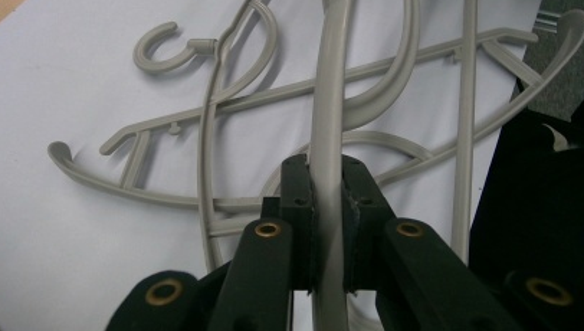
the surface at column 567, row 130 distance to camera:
33 cm
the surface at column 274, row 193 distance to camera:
21 cm
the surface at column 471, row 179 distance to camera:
21 cm
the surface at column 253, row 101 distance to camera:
25 cm
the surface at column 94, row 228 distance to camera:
22 cm
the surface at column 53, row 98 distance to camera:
28 cm
